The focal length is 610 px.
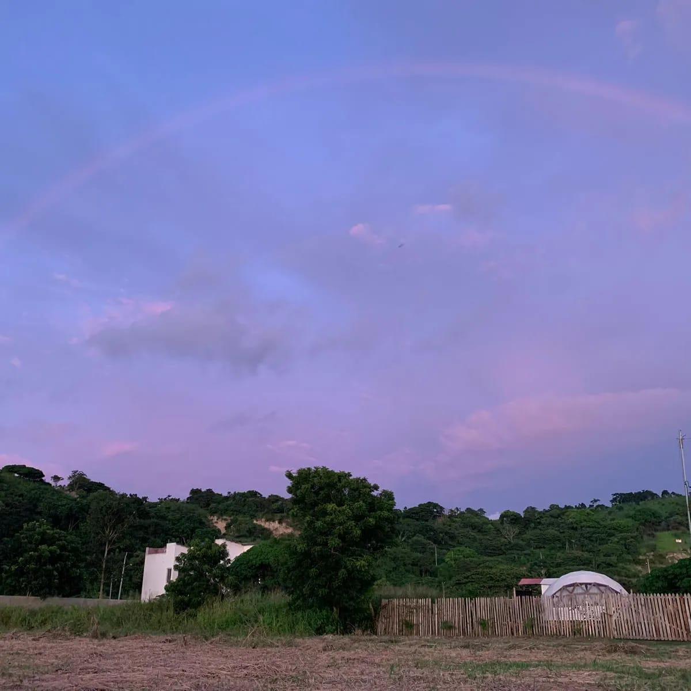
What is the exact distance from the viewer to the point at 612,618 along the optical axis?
18.0 m

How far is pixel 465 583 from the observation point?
33.3m

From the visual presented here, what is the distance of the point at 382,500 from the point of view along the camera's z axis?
1961cm

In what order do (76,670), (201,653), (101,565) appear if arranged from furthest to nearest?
(101,565), (201,653), (76,670)

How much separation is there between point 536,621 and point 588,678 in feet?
39.3

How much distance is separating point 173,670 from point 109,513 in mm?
38954

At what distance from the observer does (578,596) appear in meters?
26.6

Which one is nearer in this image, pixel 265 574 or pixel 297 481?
pixel 297 481

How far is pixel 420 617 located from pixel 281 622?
544 cm

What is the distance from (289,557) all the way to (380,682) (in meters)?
11.6

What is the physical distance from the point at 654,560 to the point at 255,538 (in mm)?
35658

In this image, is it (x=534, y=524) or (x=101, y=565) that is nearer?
(x=101, y=565)

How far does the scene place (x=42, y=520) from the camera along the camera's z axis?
99.1ft

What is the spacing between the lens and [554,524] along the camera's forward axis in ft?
210

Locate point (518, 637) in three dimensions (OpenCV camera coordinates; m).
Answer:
(5.05, 8.53, 17.84)

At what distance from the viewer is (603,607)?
1834cm

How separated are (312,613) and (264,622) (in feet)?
6.29

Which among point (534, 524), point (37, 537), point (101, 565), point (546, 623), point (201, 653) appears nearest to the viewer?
point (201, 653)

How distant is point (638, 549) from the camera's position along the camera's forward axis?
53.5 meters

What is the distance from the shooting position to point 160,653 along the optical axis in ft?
34.5

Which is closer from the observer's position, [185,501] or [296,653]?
[296,653]

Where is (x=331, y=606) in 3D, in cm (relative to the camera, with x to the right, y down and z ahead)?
(-43, 792, 1858)

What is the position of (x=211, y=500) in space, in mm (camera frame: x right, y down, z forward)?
(-16135, 18553, 73375)
